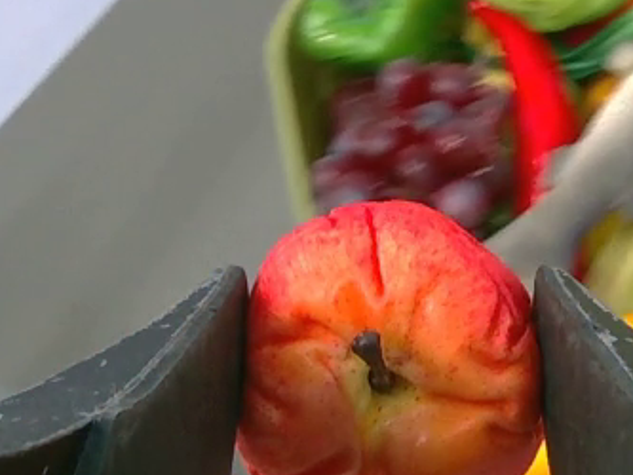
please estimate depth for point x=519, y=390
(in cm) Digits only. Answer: 12.5
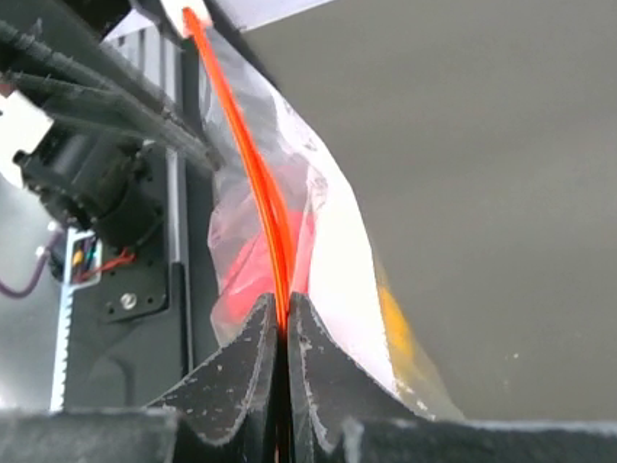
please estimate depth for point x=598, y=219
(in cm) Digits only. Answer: 44.4
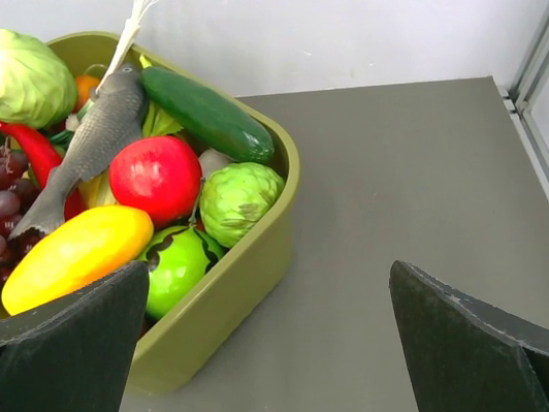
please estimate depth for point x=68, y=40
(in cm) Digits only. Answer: 48.0
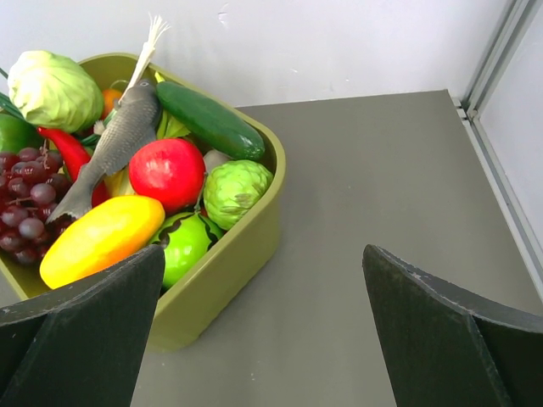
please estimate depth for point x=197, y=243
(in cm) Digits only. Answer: 30.9
